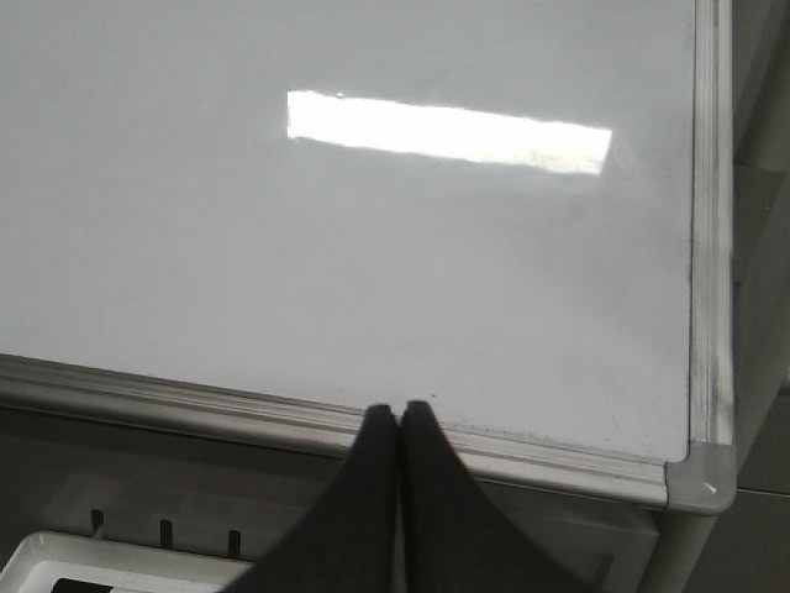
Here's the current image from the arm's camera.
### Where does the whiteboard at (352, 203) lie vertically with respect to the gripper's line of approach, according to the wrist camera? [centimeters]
up by 0.4 cm

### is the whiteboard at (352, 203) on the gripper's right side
no

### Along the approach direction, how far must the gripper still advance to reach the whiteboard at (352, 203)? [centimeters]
19.3 cm

